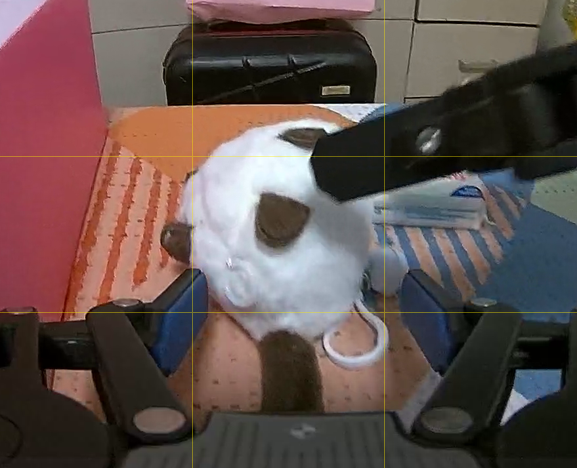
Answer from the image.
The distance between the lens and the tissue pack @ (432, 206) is 22.4 cm.
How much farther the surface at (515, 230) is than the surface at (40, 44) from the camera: 7.3 cm.
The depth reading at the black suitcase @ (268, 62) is 72.7 cm.
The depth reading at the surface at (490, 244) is 22.5 cm.
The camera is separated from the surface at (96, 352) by 9.0 cm.
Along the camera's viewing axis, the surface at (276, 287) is 15.6 cm out.
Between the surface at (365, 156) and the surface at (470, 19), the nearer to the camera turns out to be the surface at (365, 156).
